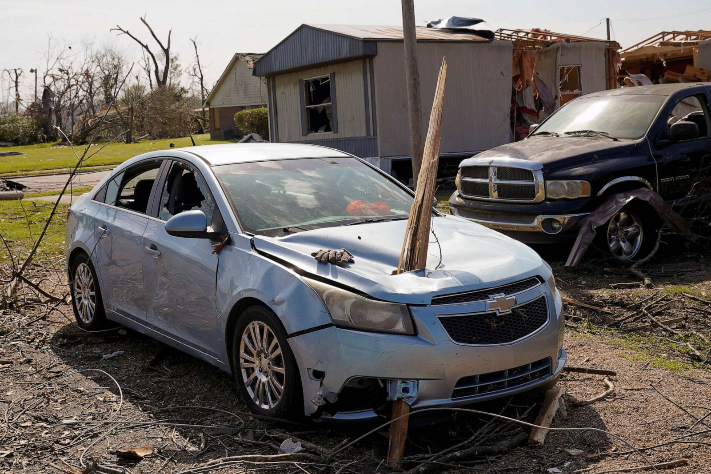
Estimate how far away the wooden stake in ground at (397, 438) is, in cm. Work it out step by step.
Opposite edges: (401, 399), (393, 469)
Real span ≈ 35.7 cm
Apparent span = √((401 - 393)² + (469 - 399)²) = 70 px
Focal length ≈ 740 px
Depth = focal length · real span / apparent span = 740 · 35.7 / 70 = 377.4 cm
